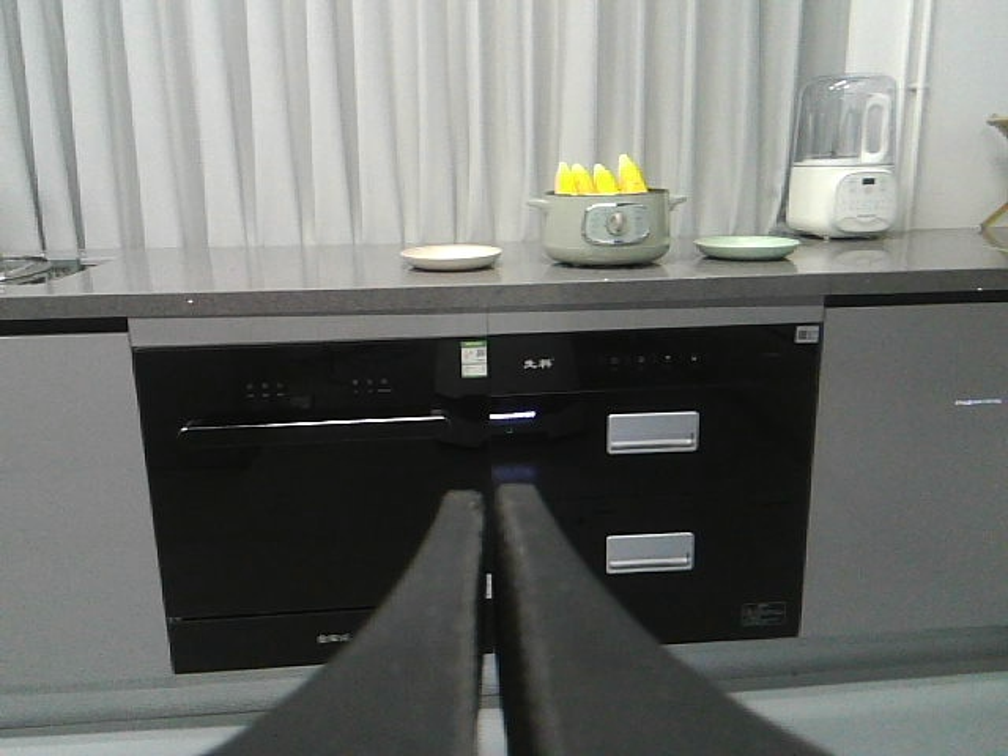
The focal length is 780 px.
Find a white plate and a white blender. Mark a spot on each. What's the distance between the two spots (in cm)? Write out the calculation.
White plate: at (435, 260), depth ≈ 146.5 cm
White blender: at (841, 188), depth ≈ 169.3 cm
Difference in the image plane ≈ 87.8 cm
Depth difference = 169.3 - 146.5 = 22.8 cm
Straight-line distance = √(difference in the image plane² + depth difference²) = √(87.8² + 22.8²) = 90.7 cm
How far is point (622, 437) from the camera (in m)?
1.36
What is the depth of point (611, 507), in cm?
139.2
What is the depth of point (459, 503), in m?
0.11
